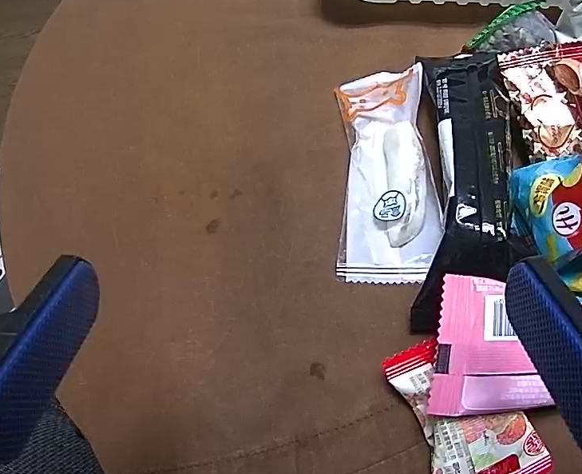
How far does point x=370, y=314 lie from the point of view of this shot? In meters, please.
0.203 m
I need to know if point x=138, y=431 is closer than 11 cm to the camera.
no
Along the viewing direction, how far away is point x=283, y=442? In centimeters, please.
18.4 cm
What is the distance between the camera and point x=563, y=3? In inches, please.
9.5 in
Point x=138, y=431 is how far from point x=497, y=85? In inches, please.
9.2 in
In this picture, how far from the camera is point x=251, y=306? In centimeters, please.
21.2 cm
